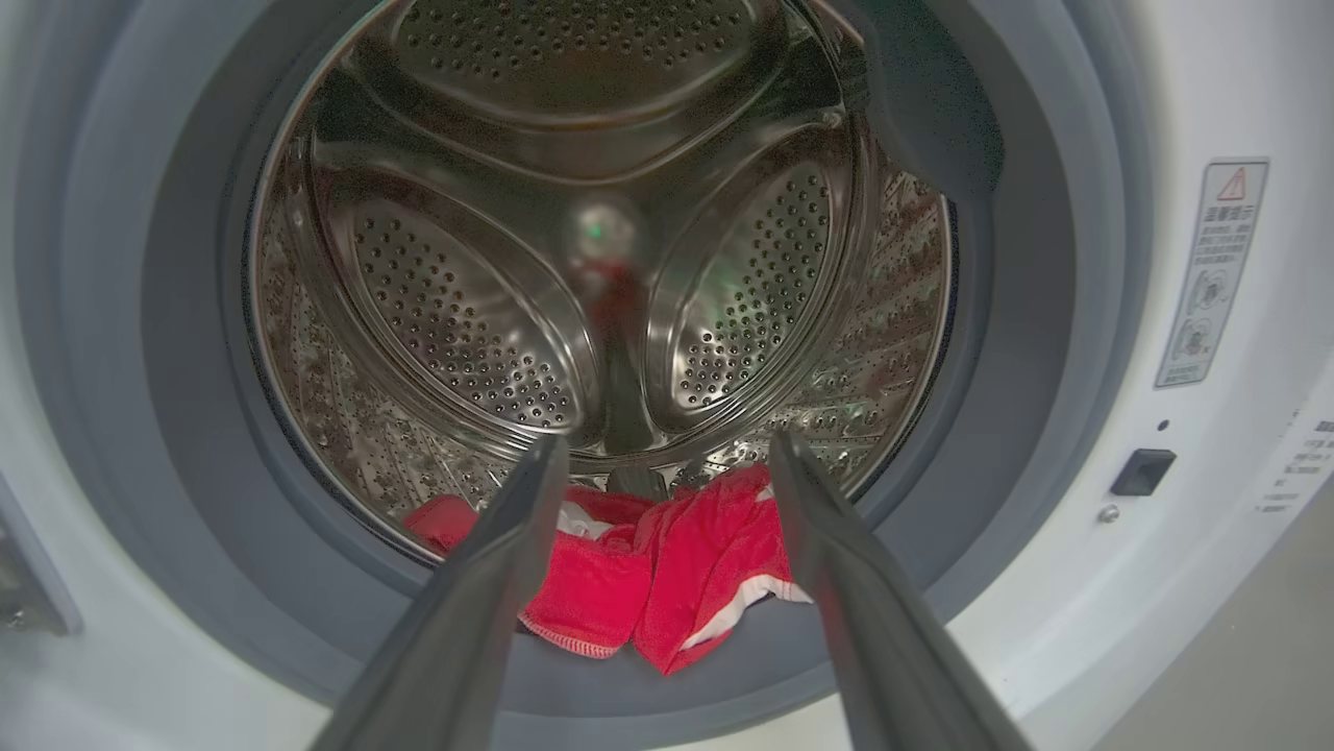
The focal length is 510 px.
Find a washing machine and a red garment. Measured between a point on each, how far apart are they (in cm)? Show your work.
Washing machine: pixel (1081, 288), depth ≈ 15.2 cm
Red garment: pixel (655, 580), depth ≈ 26.7 cm
Difference in the image plane ≈ 19.2 cm
Depth difference = 26.7 − 15.2 = 11.5 cm
Straight-line distance = √(difference in the image plane² + depth difference²) = √(19.2² + 11.5²) = 22.4 cm
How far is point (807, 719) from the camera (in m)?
0.245
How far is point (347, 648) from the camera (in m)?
0.192
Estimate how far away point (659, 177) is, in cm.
45.0
